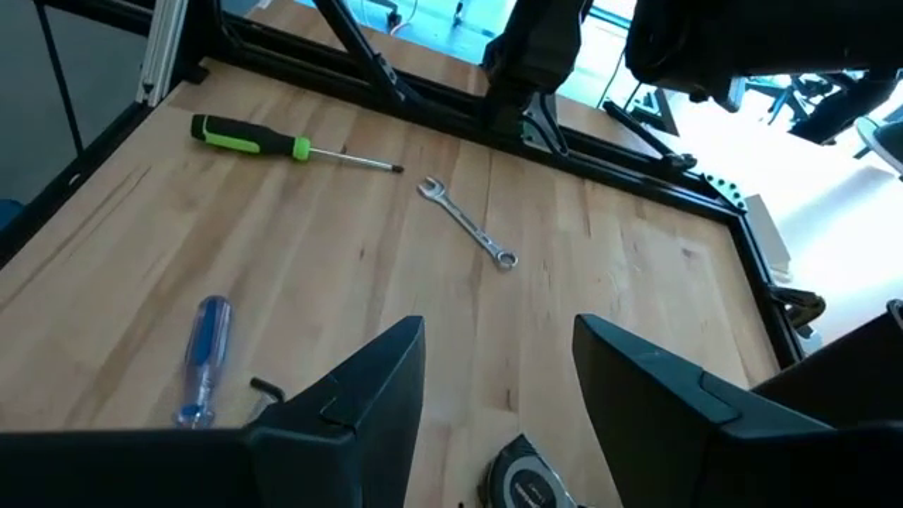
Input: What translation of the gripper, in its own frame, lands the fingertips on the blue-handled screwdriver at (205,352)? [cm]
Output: left 19, down 12, forward 18
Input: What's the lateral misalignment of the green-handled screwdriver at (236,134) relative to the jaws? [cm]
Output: left 23
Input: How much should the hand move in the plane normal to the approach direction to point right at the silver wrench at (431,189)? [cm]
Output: left 4, down 6
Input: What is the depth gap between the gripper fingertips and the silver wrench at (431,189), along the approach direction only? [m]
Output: 0.41
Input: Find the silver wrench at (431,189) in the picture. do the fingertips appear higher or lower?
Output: Lower.
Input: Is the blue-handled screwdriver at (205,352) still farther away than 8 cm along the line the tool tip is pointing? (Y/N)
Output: Y.
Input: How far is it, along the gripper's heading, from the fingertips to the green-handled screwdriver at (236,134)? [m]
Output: 0.36
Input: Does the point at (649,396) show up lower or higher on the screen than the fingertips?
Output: Lower.
